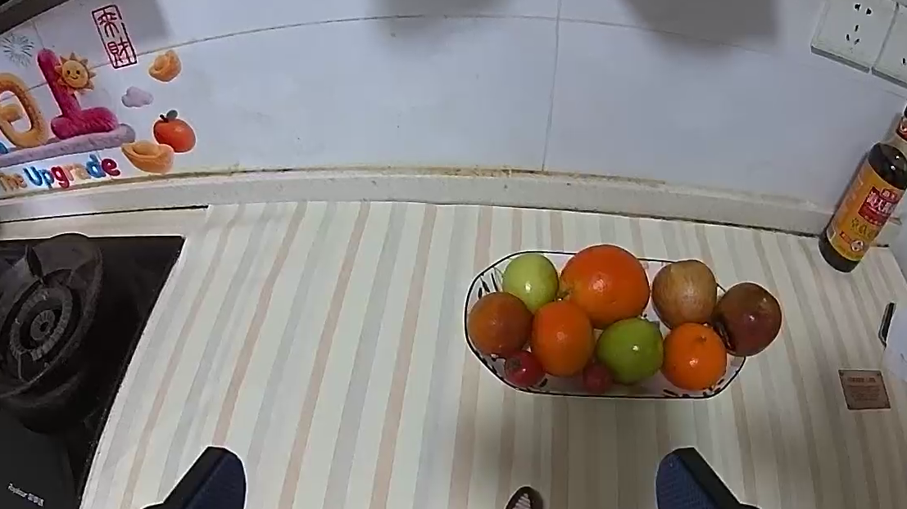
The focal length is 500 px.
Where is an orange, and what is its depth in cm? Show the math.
Pixel: (606, 281)
Edge pixels: (578, 252), (637, 315)
Apparent size = √((637 − 578)² + (315 − 252)²) = 86 px
Actual size ≈ 7.4 cm
Distance = focal length × actual size / apparent size = 500 × 7.4 / 86 = 43.0 cm
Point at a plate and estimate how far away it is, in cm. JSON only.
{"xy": [569, 385], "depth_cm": 39.4}
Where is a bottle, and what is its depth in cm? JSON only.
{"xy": [870, 207], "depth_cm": 40.7}
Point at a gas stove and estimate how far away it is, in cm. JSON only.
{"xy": [83, 304], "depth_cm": 46.7}
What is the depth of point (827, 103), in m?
0.39
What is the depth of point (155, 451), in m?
0.40
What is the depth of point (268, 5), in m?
0.38
